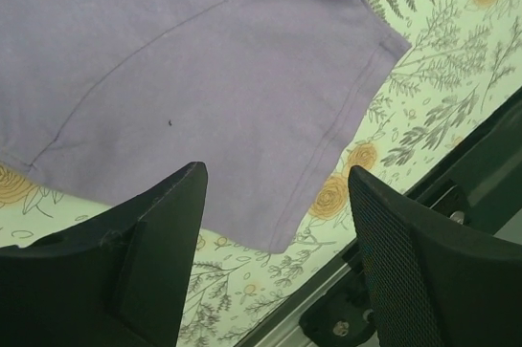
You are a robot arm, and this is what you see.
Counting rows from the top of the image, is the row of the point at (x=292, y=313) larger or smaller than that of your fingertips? The row number is larger for the point at (x=292, y=313).
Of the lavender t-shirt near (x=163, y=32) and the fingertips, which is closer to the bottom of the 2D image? The fingertips are closer to the bottom edge than the lavender t-shirt near (x=163, y=32).
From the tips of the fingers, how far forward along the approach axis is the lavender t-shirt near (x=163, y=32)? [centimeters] Close to 10.0 centimeters.
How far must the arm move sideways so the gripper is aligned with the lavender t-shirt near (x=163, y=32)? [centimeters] Something like 6.6 centimeters left.
